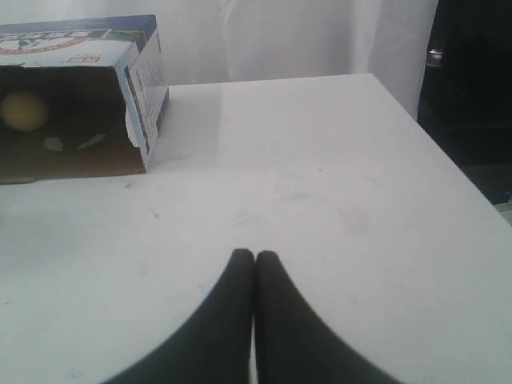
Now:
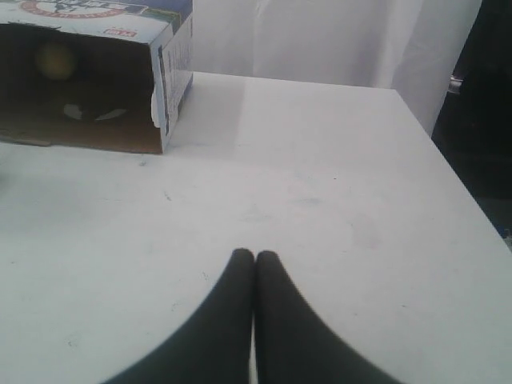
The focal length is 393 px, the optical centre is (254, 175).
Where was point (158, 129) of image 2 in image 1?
[138, 148]
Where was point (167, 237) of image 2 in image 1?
[158, 254]
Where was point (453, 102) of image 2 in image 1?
[436, 76]
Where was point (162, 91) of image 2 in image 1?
[136, 110]
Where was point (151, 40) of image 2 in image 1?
[115, 62]
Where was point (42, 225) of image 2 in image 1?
[33, 261]
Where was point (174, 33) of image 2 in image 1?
[140, 51]
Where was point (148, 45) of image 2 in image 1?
[113, 67]
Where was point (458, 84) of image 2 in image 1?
[439, 57]
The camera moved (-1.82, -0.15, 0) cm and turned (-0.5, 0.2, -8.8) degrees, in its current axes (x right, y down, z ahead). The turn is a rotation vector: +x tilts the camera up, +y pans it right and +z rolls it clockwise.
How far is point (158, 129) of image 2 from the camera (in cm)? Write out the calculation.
In image 1: (138, 148)
Lens distortion: small
Without the rotation = (138, 148) rotated by (0.5, -0.2, 8.8) degrees = (142, 127)
Disparity in x = 142 − 158 = -16 px
Pixels from centre = 142 − 254 = -112 px
Depth = (focal length × move right − pixels from centre × move ahead) ÷ disparity = (393 × (-1.82) − (-112) × 0) ÷ (-16) = (-715.26 − 0) ÷ (-16) = -715.26 ÷ (-16) = 44.7 cm
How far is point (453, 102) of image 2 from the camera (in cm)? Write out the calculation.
In image 1: (436, 76)
Lens distortion: small
Without the rotation = (436, 76) rotated by (0.5, -0.2, 8.8) degrees = (448, 101)
Disparity in x = 448 − 453 = -5 px, too small to triangulate
Depth by eye ≈ 214.0 cm
